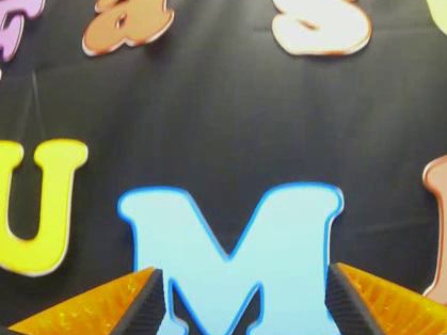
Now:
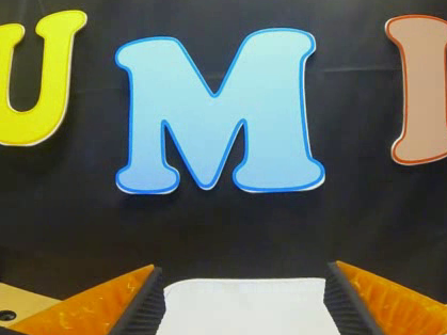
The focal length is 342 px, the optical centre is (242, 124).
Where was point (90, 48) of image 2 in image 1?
[92, 186]
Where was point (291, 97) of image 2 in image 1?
[314, 261]
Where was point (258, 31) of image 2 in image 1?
[279, 186]
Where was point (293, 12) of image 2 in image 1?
[319, 159]
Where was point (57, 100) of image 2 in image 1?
[57, 238]
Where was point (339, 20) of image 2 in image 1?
[371, 169]
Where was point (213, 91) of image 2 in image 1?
[227, 253]
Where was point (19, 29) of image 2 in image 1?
[18, 150]
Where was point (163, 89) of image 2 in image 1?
[170, 247]
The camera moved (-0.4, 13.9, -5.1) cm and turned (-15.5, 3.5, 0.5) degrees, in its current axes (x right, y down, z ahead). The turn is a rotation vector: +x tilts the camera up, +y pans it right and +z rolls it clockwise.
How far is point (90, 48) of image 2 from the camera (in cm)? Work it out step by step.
Match in image 1: (92, 186)
Lens distortion: too large to triangulate
Depth ≈ 57.8 cm
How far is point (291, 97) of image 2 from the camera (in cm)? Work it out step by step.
Match in image 1: (314, 261)
Lens distortion: too large to triangulate
Depth ≈ 52.9 cm
